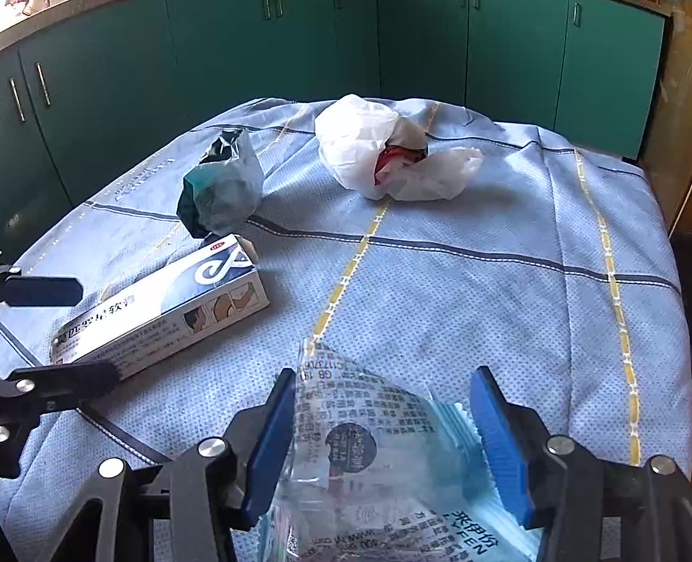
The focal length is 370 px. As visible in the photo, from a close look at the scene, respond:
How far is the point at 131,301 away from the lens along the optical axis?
176mm

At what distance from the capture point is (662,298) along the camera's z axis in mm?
161

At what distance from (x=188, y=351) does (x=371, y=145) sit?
16.3 centimetres

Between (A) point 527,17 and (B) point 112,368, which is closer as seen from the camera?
(B) point 112,368

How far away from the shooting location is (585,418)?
0.127m

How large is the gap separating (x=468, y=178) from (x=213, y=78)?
85.6 centimetres

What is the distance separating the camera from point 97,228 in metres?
0.292

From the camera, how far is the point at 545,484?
0.060 m

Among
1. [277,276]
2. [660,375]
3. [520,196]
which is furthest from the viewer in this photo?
[520,196]

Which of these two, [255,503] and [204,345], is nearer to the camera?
[255,503]

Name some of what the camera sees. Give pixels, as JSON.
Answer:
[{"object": "clear plastic packet", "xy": [376, 469]}]

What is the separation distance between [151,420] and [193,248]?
0.124 m

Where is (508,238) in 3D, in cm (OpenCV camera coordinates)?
(10.2, -2.8, 21.5)

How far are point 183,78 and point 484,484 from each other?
959mm

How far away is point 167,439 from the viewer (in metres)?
0.143

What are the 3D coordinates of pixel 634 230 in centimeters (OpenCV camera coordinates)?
(21.0, -3.8, 20.7)

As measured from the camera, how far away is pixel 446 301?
18.3cm

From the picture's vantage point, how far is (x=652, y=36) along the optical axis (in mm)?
814
